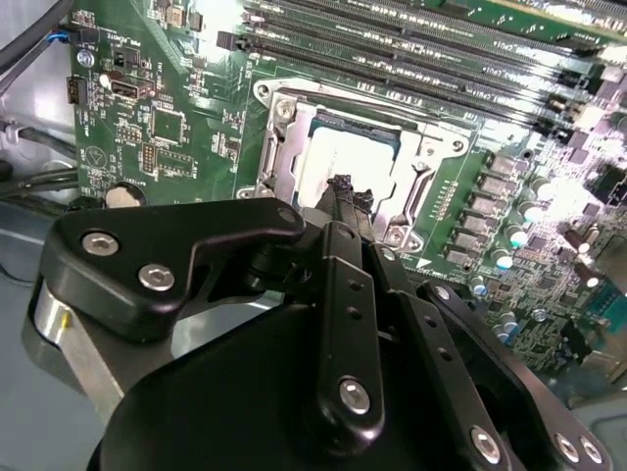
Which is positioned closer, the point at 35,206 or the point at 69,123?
the point at 69,123

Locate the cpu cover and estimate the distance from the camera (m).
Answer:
(282, 147), 0.186 m

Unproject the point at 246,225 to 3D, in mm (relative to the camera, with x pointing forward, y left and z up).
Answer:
(100, 17, 2)

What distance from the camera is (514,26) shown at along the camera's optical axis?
6.02 inches

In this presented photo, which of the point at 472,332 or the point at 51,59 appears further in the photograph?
the point at 51,59

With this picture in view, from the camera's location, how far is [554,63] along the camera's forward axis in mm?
156

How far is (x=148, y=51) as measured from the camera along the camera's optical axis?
180 millimetres

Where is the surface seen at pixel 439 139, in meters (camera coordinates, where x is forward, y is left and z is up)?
(0.178, -0.058, 0.043)

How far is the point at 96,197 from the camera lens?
223mm

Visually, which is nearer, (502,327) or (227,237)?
(227,237)

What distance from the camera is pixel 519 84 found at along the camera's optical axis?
16.3cm

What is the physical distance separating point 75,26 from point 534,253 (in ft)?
0.82

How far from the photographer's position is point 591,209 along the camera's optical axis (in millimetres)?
185

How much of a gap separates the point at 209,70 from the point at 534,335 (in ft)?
0.75

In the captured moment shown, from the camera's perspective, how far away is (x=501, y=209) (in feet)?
0.63

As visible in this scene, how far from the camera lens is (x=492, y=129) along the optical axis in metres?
0.17

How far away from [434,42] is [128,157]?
0.16 m
